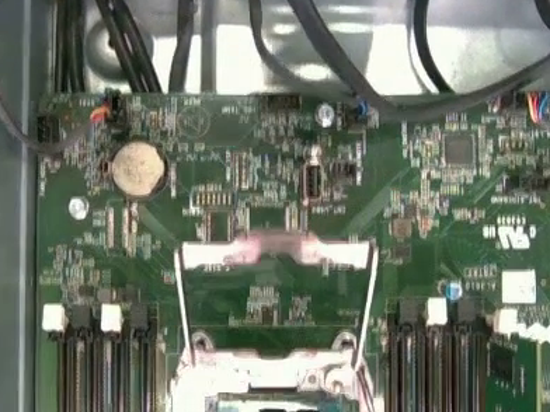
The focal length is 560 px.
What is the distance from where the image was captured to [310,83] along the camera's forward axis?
0.751 feet

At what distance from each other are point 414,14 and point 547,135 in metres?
0.071

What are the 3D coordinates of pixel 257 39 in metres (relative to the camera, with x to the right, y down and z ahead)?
(-0.007, -0.068, 0.231)

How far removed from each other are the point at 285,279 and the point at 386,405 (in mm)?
61

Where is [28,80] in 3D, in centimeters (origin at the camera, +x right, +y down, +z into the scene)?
(-9.3, -4.7, 20.8)

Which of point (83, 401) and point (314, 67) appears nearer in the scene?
point (83, 401)

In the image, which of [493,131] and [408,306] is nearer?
[408,306]

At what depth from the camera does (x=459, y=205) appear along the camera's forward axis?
8.48 inches

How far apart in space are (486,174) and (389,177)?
3.7cm

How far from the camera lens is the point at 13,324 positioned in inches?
7.69

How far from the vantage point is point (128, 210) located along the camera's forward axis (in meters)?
0.211

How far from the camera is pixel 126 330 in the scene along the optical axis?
0.199 metres

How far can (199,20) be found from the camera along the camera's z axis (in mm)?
231

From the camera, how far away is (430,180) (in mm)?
216

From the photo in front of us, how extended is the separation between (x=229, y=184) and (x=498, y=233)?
10.5cm

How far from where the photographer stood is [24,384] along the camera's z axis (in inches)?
7.87

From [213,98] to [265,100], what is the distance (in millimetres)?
20

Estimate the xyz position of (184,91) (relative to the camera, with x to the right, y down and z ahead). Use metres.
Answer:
(-0.037, -0.047, 0.230)

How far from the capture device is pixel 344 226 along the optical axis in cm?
21.3

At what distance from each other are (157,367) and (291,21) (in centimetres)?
14.8

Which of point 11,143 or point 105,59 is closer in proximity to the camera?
point 11,143
